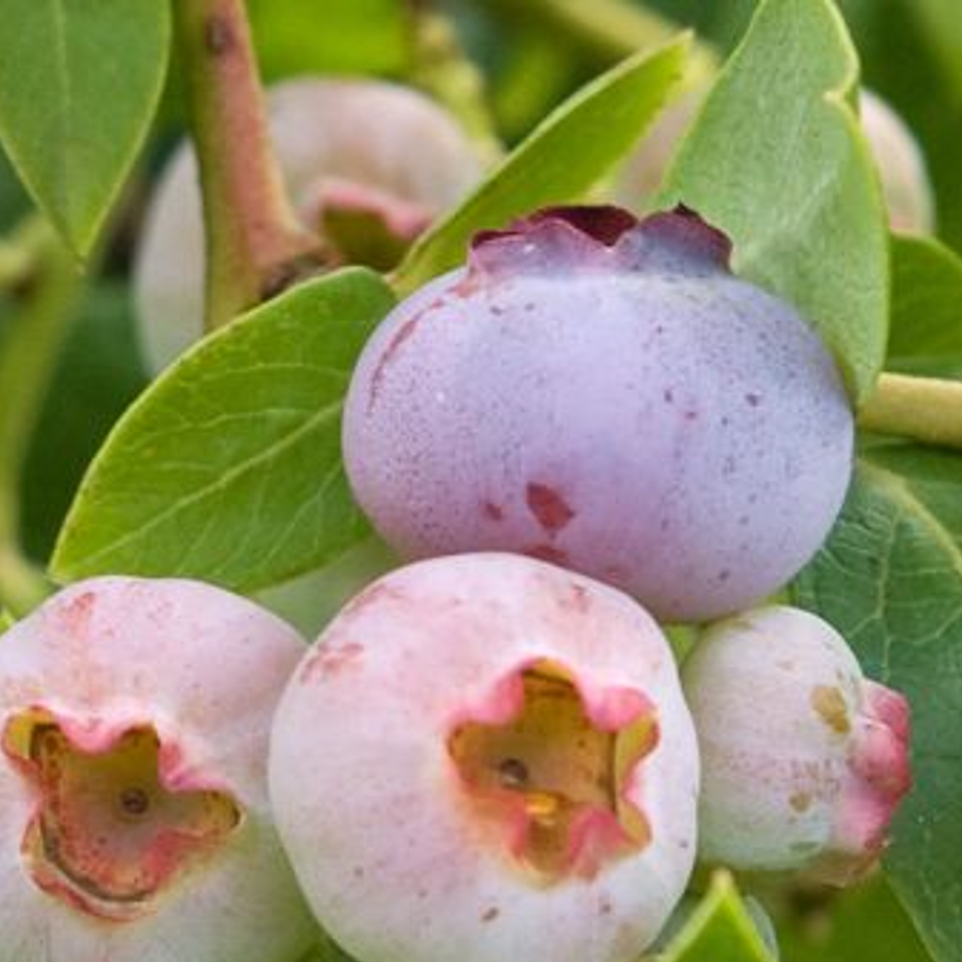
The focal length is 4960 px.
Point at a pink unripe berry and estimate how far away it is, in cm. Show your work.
Location: (605, 413)
Edges: (359, 367), (851, 459)
Size in pixels = sqrt((851 - 359)^2 + (459 - 367)^2) = 501 px
True size ≈ 1.3 cm
Distance = focal length * true size / size in pixels = 4960 * 1.3 / 501 = 12.9 cm
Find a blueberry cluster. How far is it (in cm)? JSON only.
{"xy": [430, 751], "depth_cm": 12.1}
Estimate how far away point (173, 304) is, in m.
0.170
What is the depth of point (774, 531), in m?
0.129
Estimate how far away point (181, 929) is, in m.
0.126
